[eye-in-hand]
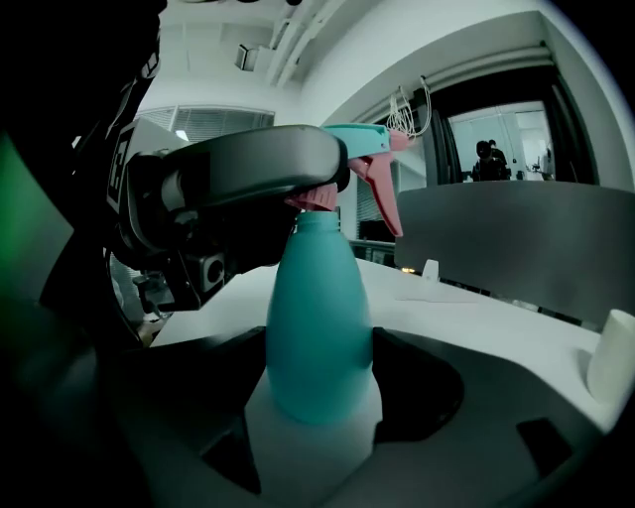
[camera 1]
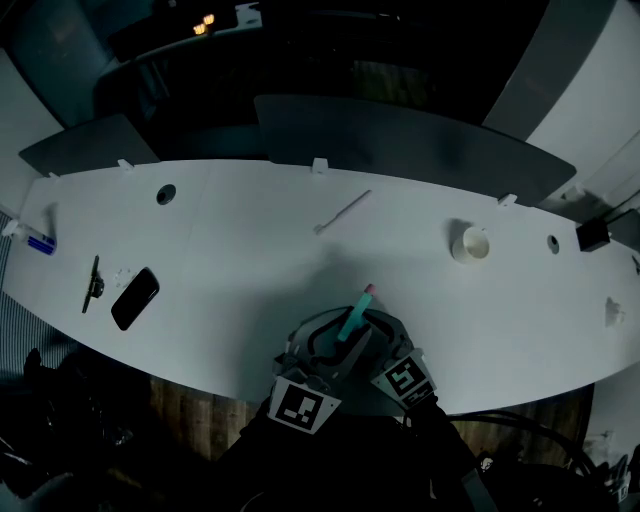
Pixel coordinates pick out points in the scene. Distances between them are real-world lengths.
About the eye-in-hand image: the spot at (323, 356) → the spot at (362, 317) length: 28 millimeters
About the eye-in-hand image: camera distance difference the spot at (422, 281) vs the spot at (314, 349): 286 millimeters
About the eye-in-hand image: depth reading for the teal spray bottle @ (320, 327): 65 millimeters
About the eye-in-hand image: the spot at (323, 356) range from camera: 64 millimeters
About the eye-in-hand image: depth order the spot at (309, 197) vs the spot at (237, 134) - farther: the spot at (309, 197)
